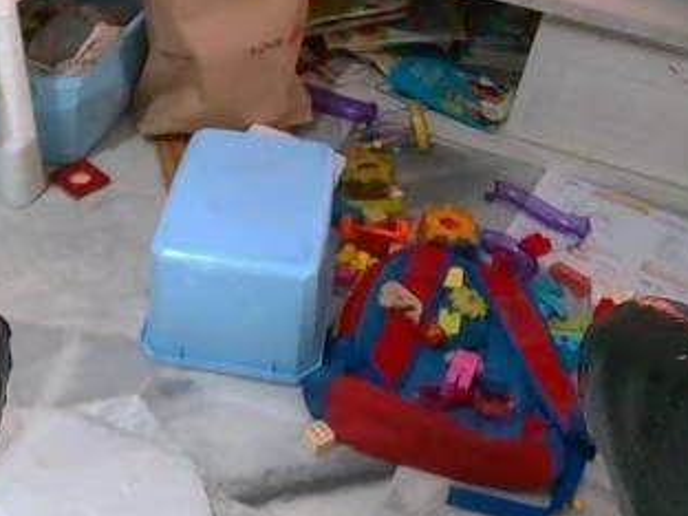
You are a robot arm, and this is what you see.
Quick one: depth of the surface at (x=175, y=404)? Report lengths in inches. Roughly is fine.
41 inches
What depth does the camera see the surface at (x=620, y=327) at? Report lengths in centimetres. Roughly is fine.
10 centimetres
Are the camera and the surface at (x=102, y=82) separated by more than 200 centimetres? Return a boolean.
false
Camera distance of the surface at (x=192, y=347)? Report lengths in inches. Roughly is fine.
42 inches
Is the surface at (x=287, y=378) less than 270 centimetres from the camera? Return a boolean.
true
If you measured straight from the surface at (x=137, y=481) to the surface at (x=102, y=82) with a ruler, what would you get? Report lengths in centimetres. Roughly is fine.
66 centimetres
